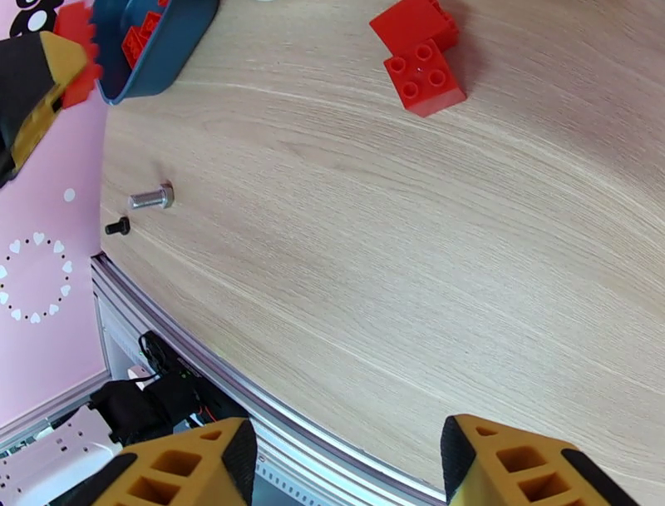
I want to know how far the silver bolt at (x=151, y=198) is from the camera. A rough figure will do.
It's roughly 31 cm from the lens.

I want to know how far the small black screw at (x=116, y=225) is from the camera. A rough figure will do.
It's roughly 38 cm from the lens.

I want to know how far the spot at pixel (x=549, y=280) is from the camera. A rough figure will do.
It's roughly 19 cm from the lens.

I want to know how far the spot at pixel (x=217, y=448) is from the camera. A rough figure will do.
It's roughly 7 cm from the lens.

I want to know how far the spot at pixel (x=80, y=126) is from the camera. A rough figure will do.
It's roughly 39 cm from the lens.

